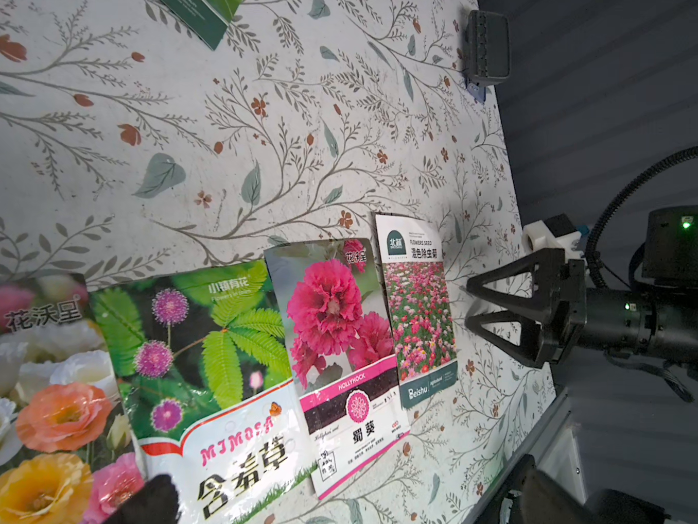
Query: Measured directly from the gripper's fingertips, is the pink bloom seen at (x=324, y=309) at most 10 cm away?
Result: No
Query: Would moving right or moving left take the gripper away from the hollyhock packet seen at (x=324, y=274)?
Result: Right
Query: Picture the gripper moving 45 cm forward the way it points: would its fingertips end up past the hollyhock packet?
Result: Yes
